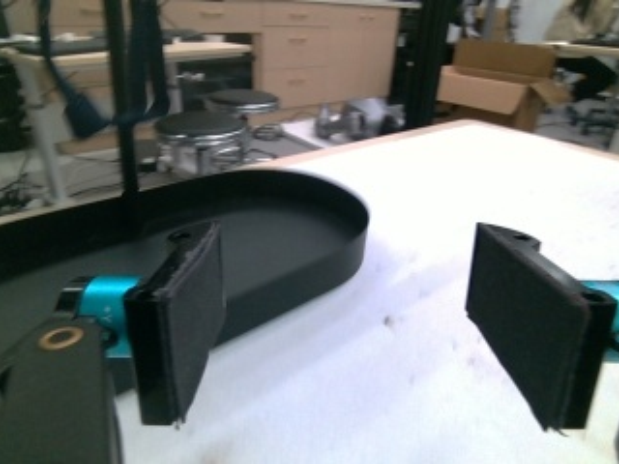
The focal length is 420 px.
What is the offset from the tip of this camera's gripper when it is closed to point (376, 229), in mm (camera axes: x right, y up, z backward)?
(47, 10, -239)

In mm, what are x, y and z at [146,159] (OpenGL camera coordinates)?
(-861, 383, -2202)

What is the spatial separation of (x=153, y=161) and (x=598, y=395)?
2.25 m

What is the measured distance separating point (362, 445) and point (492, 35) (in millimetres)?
4102

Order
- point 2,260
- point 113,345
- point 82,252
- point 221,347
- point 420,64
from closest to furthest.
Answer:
point 113,345
point 221,347
point 2,260
point 82,252
point 420,64

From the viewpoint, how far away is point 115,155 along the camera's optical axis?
7.819 feet

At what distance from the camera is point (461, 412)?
195 millimetres

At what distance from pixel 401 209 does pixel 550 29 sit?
383.8 cm

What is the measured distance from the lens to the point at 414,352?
0.746 feet

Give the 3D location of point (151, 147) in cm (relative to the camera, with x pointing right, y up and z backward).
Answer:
(-89.0, 47.5, -236.0)

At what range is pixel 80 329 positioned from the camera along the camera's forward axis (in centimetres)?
6.5

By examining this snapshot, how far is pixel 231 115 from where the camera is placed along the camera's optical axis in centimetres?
156.4

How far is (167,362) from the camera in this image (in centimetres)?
7.1

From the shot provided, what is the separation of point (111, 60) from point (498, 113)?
6.622ft

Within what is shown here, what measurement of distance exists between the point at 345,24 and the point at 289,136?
1.12 metres

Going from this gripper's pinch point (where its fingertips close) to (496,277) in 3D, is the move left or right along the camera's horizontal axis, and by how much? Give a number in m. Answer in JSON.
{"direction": "right", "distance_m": 0.034}

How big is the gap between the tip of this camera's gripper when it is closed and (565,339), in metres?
0.06

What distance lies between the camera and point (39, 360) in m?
0.06

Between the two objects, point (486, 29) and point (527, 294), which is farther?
point (486, 29)

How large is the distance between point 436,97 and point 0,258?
1491 mm

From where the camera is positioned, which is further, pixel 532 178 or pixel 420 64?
pixel 420 64

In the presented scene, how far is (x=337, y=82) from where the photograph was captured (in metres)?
3.44

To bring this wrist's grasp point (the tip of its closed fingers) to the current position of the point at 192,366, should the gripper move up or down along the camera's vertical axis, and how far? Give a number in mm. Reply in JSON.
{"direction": "down", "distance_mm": 18}

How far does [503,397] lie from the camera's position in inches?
8.02

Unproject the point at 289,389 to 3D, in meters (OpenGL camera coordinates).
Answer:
(-0.010, -0.076, -0.202)

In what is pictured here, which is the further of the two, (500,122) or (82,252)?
(500,122)

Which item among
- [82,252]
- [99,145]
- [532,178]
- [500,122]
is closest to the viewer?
[82,252]
